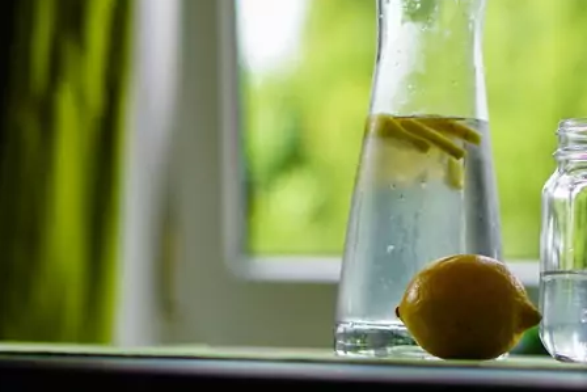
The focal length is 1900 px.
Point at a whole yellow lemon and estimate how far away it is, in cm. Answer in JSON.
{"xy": [467, 308], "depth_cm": 101.6}
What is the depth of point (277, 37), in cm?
160.8
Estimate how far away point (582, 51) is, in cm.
154.7
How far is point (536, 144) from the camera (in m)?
1.553
